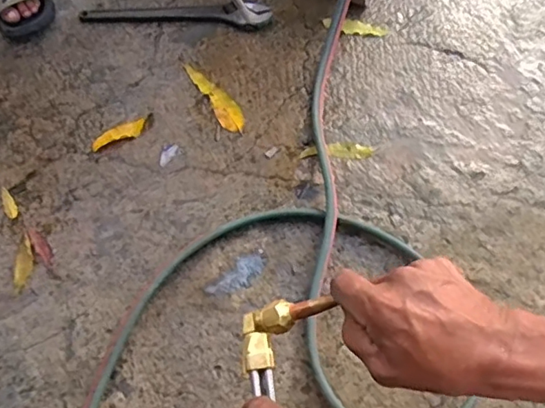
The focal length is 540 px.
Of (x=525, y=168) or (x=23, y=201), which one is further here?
(x=525, y=168)

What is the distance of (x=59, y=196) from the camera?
833mm

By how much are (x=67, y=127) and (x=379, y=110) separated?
0.54m

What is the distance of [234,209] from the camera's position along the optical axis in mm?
850

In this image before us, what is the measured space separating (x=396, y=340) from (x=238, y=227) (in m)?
0.50

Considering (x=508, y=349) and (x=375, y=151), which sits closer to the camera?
(x=508, y=349)

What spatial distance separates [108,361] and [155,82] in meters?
0.49

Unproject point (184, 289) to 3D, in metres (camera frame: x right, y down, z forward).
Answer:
(-0.128, 0.124, 0.779)

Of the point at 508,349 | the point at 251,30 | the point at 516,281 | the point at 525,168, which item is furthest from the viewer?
the point at 251,30

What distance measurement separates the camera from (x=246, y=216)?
83.5 centimetres

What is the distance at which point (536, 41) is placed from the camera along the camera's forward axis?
106.3cm

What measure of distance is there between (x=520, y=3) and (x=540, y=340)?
0.97m

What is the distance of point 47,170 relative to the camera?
85.0 centimetres

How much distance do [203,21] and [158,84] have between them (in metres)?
0.17

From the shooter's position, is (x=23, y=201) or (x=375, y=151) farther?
(x=375, y=151)

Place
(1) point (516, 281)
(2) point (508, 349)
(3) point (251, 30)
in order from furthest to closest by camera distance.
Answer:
(3) point (251, 30) > (1) point (516, 281) > (2) point (508, 349)

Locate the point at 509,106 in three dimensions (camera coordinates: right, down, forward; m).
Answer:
(0.428, -0.177, 0.979)

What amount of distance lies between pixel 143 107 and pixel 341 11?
0.41 meters

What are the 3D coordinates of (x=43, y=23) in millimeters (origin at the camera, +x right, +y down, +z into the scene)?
(-427, -338, 986)

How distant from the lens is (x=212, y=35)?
3.310 ft

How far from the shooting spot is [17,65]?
3.105ft

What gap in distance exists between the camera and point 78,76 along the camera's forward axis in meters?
0.95

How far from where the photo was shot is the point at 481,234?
84.6cm
